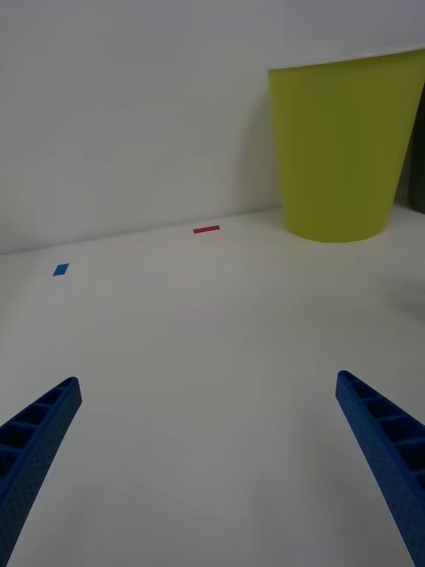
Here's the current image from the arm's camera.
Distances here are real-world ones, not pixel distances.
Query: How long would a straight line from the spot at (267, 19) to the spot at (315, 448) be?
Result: Around 56.1 centimetres, point to point.
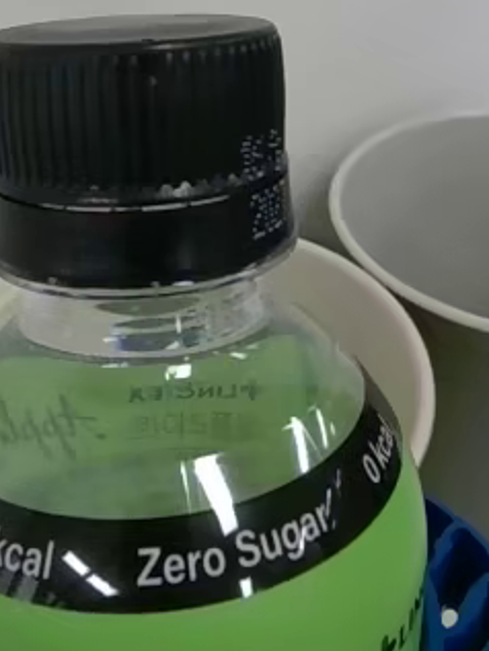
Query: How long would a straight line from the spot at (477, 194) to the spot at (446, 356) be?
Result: Around 15.8 centimetres, point to point.
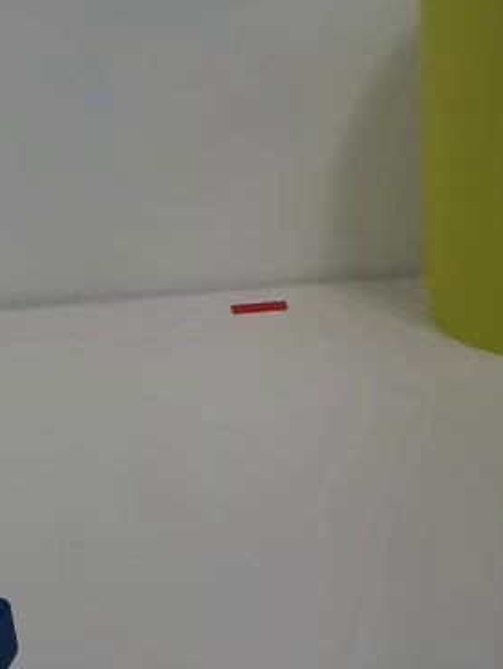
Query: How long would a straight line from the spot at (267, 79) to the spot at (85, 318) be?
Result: Around 23.4 centimetres, point to point.
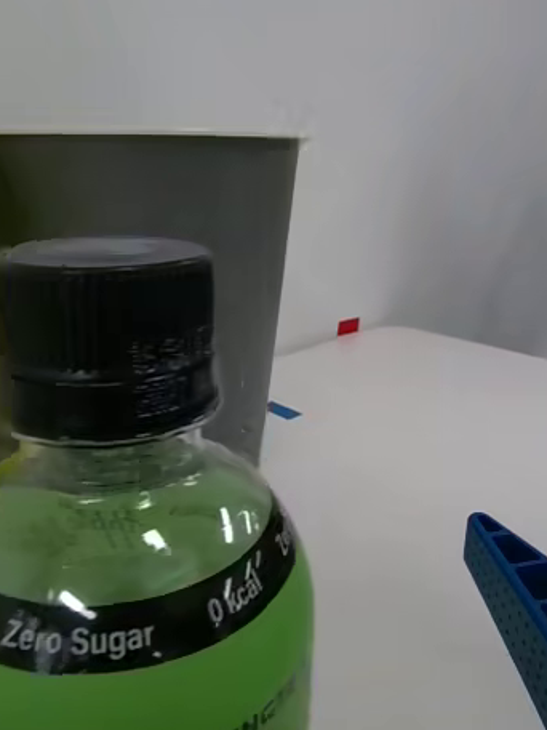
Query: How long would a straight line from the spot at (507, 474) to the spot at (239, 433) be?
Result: Around 20.7 centimetres, point to point.
